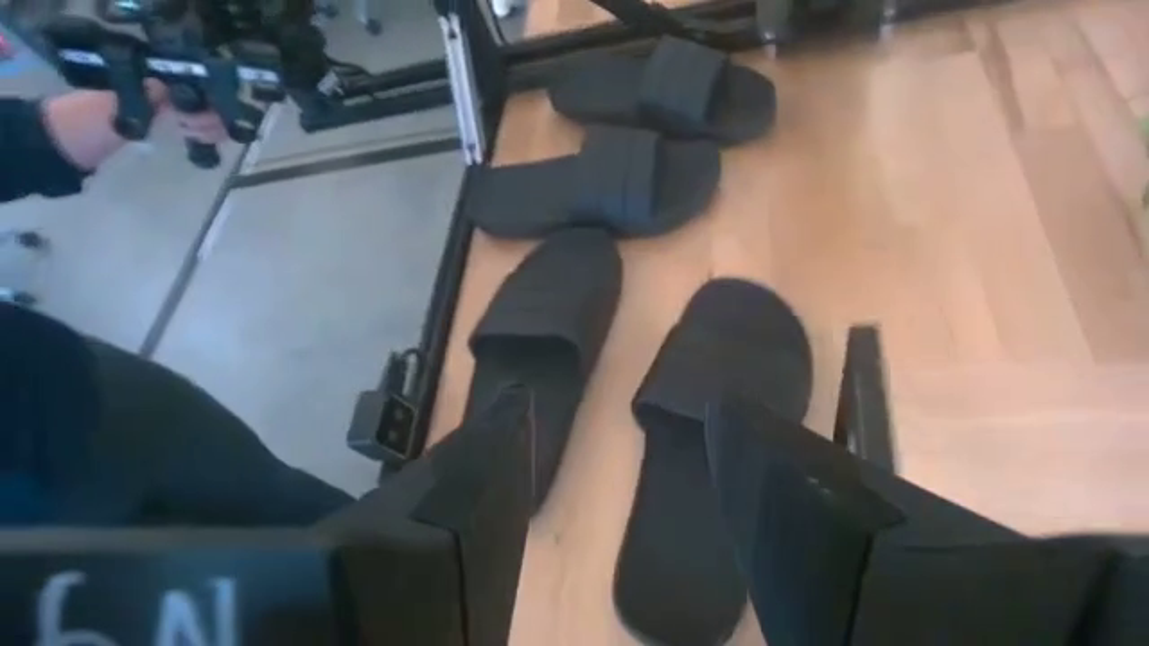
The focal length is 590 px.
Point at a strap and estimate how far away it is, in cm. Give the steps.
Position in the image: (684, 65)
Edge pixels: (644, 76), (711, 96)
Span in the image = sqrt((711 - 644)^2 + (96 - 76)^2) = 70 px
Real span ≈ 7.0 cm
Depth = focal length * real span / span in the image = 590 * 7.0 / 70 = 59.0 cm
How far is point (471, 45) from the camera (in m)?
0.660
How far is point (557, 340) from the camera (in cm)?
45.0
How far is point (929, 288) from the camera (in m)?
0.428
